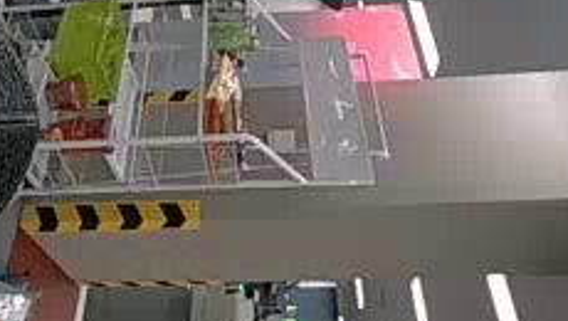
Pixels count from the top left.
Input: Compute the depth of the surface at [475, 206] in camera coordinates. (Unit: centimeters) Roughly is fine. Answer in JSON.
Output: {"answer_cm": 232}
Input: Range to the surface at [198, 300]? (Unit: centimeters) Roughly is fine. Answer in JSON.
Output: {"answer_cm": 670}
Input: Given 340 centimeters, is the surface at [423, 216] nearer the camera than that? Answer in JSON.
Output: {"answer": true}
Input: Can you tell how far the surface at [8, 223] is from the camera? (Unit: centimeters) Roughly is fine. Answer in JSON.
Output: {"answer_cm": 217}
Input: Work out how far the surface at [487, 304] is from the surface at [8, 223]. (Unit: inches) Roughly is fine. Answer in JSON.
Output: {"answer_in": 147}
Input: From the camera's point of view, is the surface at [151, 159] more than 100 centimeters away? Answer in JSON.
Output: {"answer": true}
